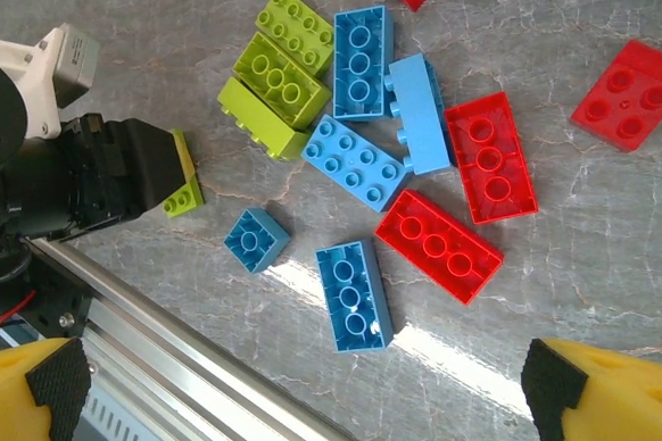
<question>Would tapping the red lego near (458, 260) from the left move it closer to the middle of the image?</question>
<answer>No.</answer>
<question>Working left-to-right across the frame, which of the light blue lego near (347, 266) and the red lego near (458, 260) gets handled last, the light blue lego near (347, 266) or the red lego near (458, 260)?</question>
<answer>The red lego.</answer>
